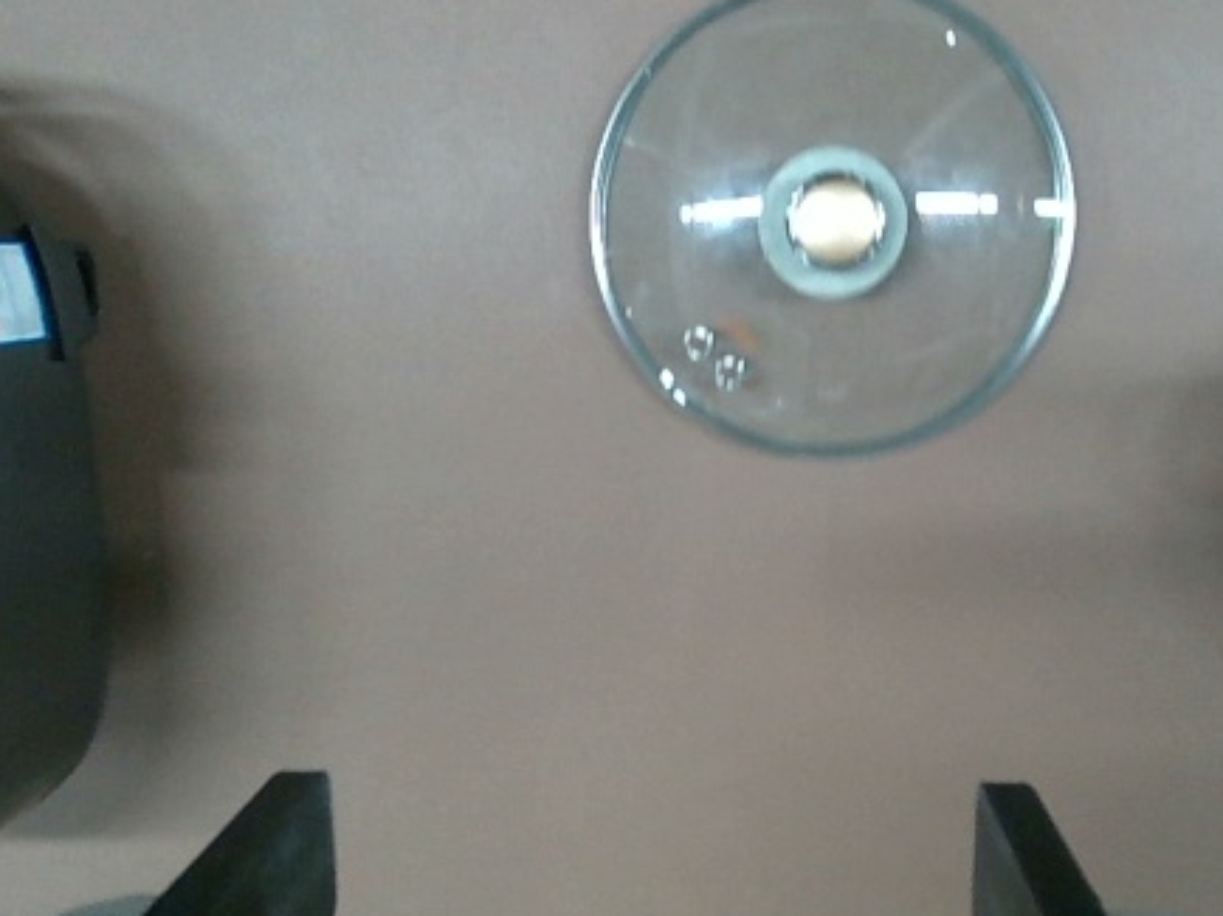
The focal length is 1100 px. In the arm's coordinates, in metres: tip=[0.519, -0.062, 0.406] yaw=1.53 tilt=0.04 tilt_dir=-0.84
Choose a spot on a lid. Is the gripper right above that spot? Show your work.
Lid: pixel (832, 190)
Where the gripper would land: (731, 454)
Offset right in the image ≈ 0.051 m
Offset up in the image ≈ 0.131 m
Image right, in the arm's axes = (cos(yaw), sin(yaw)) = (cos(1.53), sin(1.53)) = (0.041, 0.999)
Image up, in the arm's axes = (-sin(yaw), cos(yaw)) = (-0.999, 0.041)
Move = offset right × image right + offset up × image up = 0.051 × (0.041, 0.999) + 0.131 × (-0.999, 0.041) = (-0.129, 0.056) m
Goal = tip + move = (0.519, -0.062) + (-0.129, 0.056) = (0.390, -0.006) m
Length of the move = √((-0.129)² + 0.056²) = 0.141 m
Lined up (within 0.02 m)? 0.141 ≥ 0.02, so no
